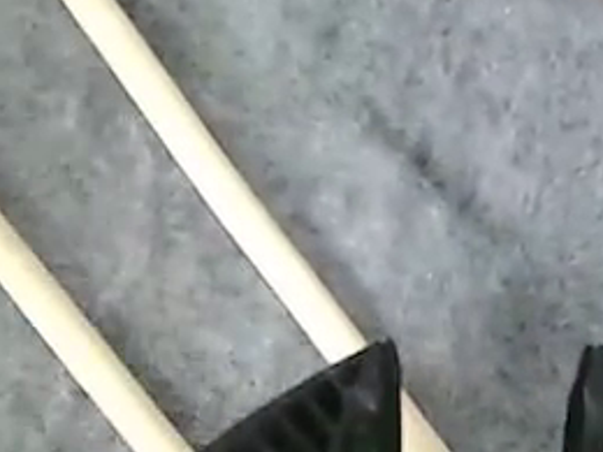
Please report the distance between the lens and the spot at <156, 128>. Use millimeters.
approx. 146 mm
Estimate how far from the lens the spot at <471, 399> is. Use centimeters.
approx. 14.0 cm
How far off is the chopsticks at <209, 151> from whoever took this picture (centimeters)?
approx. 14.5 cm
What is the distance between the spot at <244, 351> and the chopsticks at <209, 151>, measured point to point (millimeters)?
approx. 27 mm
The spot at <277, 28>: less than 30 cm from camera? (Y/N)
Y
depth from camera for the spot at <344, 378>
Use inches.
approx. 4.6 in
